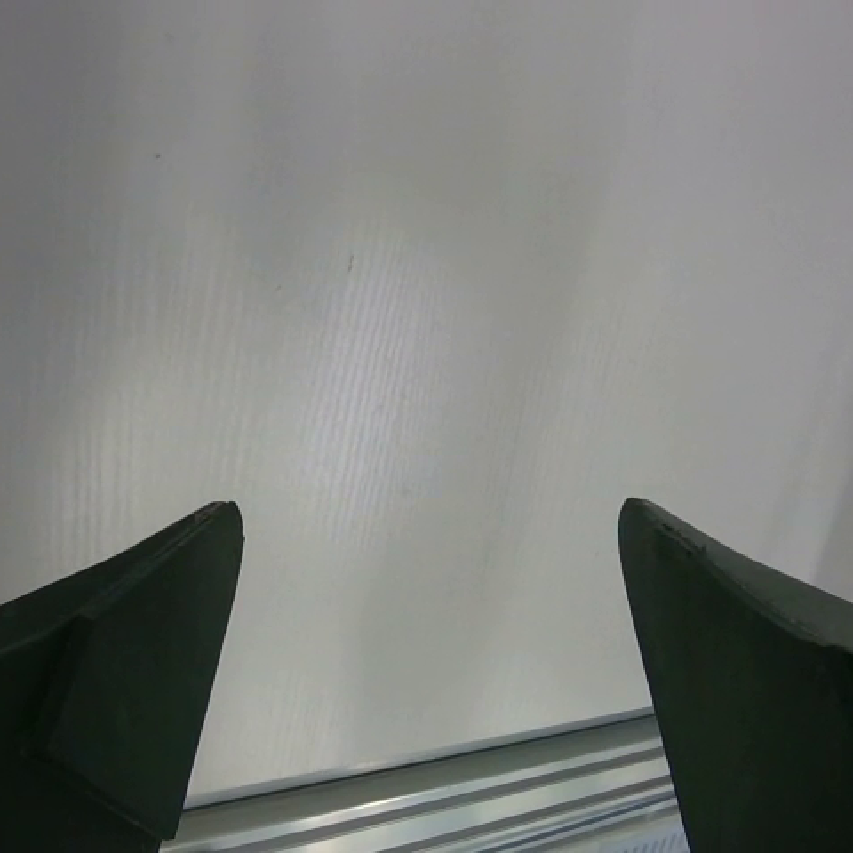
How far do the fingertips need to slide left or right to match up with the rail at (432, 809)? Use centimetres. Right 0.5 centimeters
How far ahead along the tool axis is the rail at (432, 809) from the TCP? Use centimetres. 1.4 centimeters
